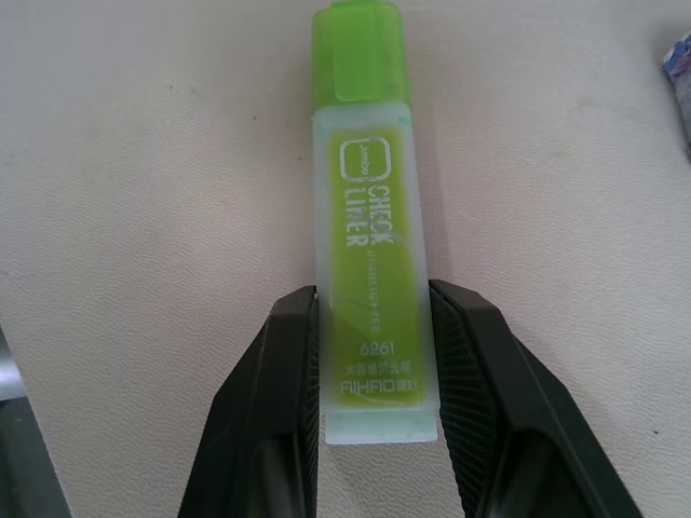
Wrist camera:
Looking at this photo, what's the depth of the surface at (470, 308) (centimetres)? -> It's about 7.5 cm away.
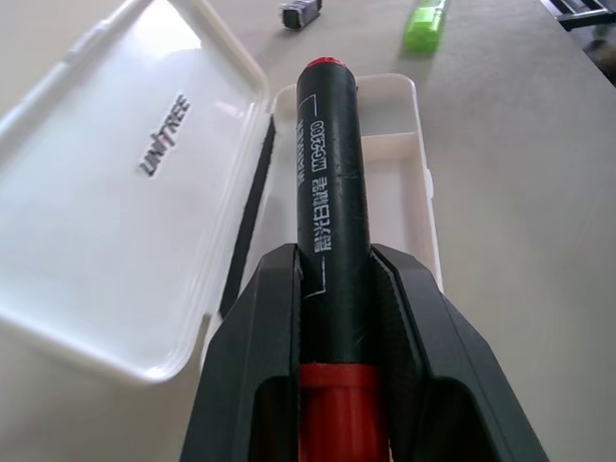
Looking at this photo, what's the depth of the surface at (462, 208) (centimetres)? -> It's about 18.7 cm away.
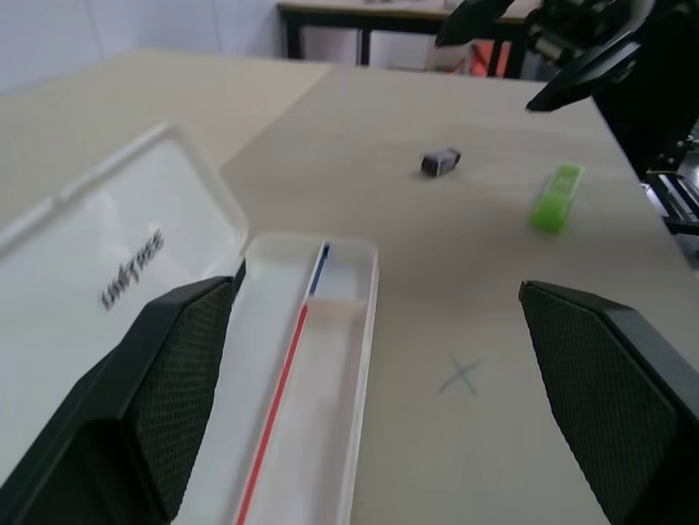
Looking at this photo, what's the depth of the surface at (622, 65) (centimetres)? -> It's about 25.5 cm away.
